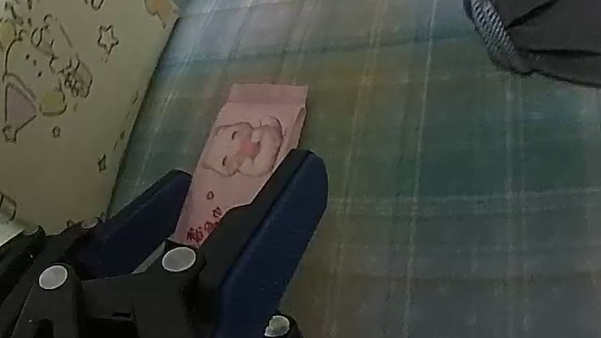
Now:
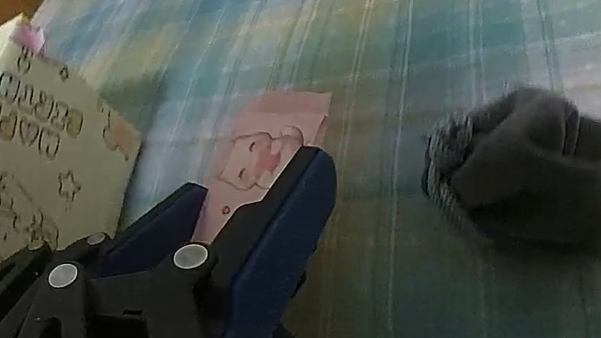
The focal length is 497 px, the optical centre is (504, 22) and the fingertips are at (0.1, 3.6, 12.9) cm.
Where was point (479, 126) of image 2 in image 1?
out of view
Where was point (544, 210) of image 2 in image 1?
[576, 14]
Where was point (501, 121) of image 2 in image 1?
out of view
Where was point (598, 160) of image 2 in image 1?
out of view
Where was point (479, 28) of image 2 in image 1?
out of view
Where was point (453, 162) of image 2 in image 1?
out of view
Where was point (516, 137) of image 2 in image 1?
out of view
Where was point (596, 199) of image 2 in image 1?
out of view
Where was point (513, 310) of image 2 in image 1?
[538, 133]
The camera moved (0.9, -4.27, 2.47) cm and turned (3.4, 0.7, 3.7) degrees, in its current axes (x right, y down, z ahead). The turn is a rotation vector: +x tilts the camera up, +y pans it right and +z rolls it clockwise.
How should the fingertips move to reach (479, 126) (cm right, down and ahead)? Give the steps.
Same point in image 1: out of view, so can't triangulate
Depth: about 13.0 cm
Right of the camera = (x - centre x) * depth / focal length = (479 - 504) * 13.0 / 497 = -0.7 cm
Down from the camera = (y - centre y) * depth / focal length = (126 - 22) * 13.0 / 497 = 2.7 cm
From the fingertips = (right, down, depth) - fingertips = (-0.7, 2.7, 13.0) - (0.1, 3.6, 12.9) = (-0.8, -0.9, 0.1) cm
Would the fingertips close on that exact spot? yes
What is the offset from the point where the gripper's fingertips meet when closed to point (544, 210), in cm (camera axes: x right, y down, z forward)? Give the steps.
Same point in image 1: (576, 14)
Lens distortion: small
Without the rotation = (576, 14) rotated by (-3.4, -0.7, -3.7) degrees = (570, 39)
Parallax in y = 39 - 210 = -171 px
Pixels from centre = 39 - 22 = 17 px
Depth = (focal length * move down - pixels from centre * move ahead) / parallax = (497 * (-4.27) - 17 * 2.47) / (-171) = (-2122.19 - 41.99) / (-171) = -2164.18 / (-171) = 12.7 cm
Right of the camera: about 1.1 cm
Down from the camera: about 5.0 cm
From the fingertips = (right, down, depth) - fingertips = (1.1, 5.0, 12.7) - (0.1, 3.6, 12.9) = (1.0, 1.4, -0.2) cm
Would the fingertips close on that exact spot? maybe
